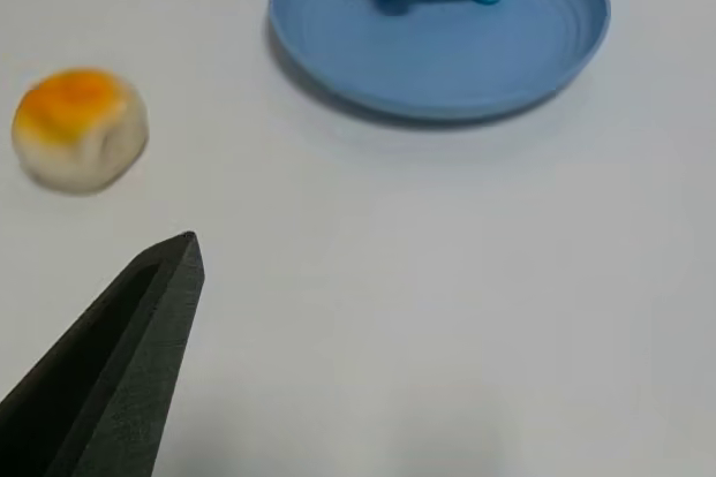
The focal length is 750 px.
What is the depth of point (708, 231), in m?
0.373
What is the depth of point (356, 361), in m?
0.324
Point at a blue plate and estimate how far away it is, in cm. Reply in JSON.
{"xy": [421, 54], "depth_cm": 44.5}
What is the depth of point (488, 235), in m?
0.367
